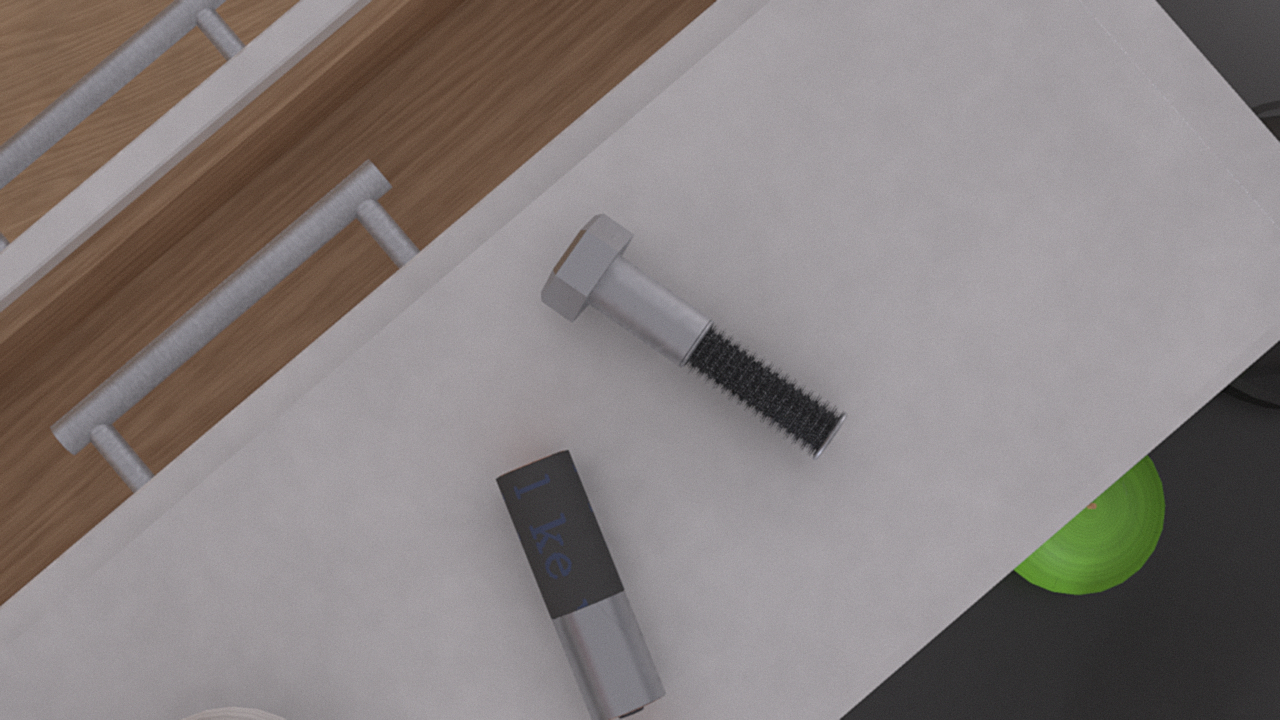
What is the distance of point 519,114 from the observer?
864 mm

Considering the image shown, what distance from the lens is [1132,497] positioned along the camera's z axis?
107.9 cm

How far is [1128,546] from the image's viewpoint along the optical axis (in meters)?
1.081

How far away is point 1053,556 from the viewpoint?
1.082 metres

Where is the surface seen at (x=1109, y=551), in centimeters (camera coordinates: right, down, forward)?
(20.2, 8.2, 107.9)

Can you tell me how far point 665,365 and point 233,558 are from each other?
12.8 centimetres

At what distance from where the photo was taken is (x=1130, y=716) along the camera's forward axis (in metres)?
1.141

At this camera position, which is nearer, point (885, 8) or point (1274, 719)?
point (885, 8)

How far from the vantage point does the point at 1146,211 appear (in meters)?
0.681

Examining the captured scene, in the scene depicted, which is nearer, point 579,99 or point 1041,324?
point 1041,324

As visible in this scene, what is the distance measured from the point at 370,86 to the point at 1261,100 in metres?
0.480

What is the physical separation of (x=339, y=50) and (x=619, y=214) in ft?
0.546

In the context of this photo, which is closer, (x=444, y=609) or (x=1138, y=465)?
(x=444, y=609)

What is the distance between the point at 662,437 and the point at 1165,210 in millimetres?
150

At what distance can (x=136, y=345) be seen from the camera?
0.859 meters

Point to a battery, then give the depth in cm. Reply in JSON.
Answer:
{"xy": [581, 587], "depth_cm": 65.5}

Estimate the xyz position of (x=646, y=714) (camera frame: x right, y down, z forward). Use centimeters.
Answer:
(0.2, 9.5, 67.3)

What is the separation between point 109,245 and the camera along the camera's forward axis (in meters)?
0.804
